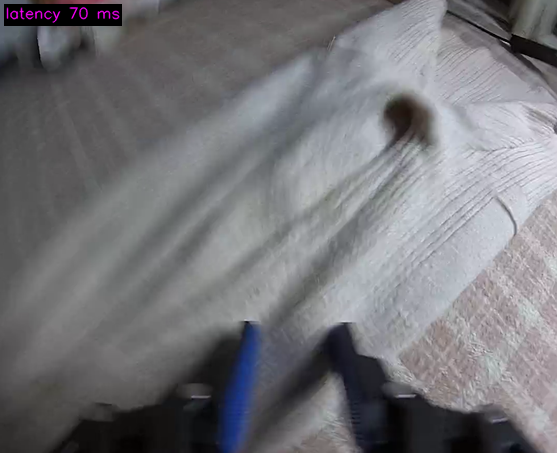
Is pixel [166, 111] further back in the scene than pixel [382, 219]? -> yes
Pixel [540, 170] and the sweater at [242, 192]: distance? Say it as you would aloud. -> twenty centimetres
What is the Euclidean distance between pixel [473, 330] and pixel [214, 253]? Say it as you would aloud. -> thirteen centimetres
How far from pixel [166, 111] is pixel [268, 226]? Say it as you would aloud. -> fourteen centimetres
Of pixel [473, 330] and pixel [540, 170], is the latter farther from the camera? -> yes
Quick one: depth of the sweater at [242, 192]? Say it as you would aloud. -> sixteen centimetres
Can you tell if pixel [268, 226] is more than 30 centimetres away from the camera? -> no
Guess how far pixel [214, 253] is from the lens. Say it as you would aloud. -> fifteen centimetres
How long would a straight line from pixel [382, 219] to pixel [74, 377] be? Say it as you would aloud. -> eighteen centimetres
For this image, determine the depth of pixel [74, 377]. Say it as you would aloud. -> thirteen centimetres
